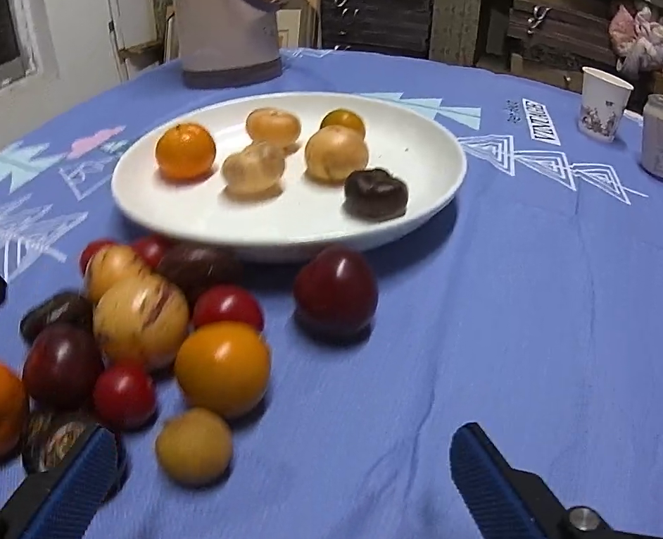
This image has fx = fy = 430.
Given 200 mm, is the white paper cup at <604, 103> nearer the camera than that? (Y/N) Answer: N
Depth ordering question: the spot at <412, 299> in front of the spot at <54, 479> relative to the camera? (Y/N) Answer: N
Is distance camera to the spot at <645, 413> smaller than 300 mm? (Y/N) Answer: Y
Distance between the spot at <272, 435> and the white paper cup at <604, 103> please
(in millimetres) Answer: Close to 537 mm.
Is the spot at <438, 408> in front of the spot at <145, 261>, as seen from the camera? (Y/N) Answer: Y
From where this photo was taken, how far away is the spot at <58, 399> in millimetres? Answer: 147 mm from the camera.
